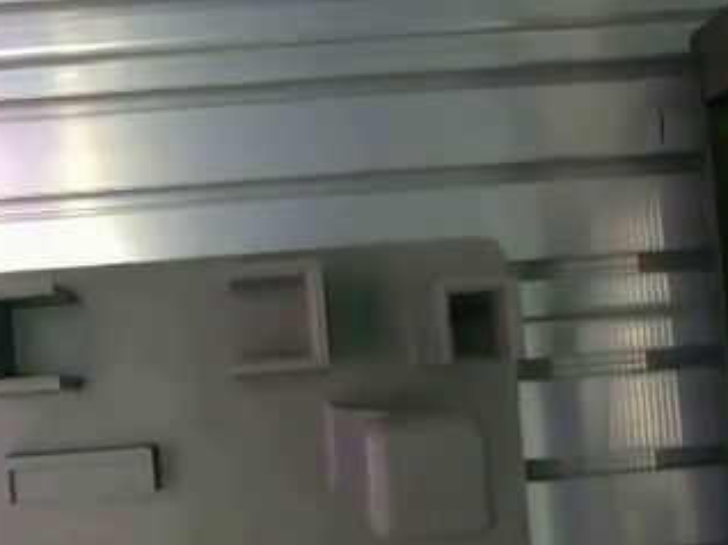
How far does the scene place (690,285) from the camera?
0.386 m

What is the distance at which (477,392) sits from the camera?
361 mm

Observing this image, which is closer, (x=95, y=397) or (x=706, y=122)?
(x=95, y=397)

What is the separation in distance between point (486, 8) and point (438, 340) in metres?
0.148

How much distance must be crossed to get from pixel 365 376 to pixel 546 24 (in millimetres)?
163

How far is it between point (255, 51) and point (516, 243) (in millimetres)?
130

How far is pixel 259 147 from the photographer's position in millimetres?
365

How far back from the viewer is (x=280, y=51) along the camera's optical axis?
371mm

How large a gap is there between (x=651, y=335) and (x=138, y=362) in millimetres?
205

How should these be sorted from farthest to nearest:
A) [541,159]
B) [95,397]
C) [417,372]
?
[541,159]
[417,372]
[95,397]

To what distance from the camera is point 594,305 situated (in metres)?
0.379

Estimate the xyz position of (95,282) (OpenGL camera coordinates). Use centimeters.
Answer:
(-10.4, -0.4, -34.2)

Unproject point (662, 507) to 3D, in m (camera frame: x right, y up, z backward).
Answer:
(0.118, -0.094, -0.374)

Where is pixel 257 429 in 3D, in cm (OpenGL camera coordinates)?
(-4.1, -6.0, -34.4)

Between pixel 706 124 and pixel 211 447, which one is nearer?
pixel 211 447

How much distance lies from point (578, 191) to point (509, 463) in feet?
0.370

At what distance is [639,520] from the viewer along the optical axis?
0.372 m

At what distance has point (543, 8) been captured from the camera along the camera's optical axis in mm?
390

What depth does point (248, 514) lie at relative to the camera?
340 millimetres

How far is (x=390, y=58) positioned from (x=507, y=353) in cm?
13.1

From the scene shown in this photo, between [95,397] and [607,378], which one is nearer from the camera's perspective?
[95,397]

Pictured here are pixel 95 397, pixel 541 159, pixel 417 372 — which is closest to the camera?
pixel 95 397

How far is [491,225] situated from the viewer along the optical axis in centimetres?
37.6
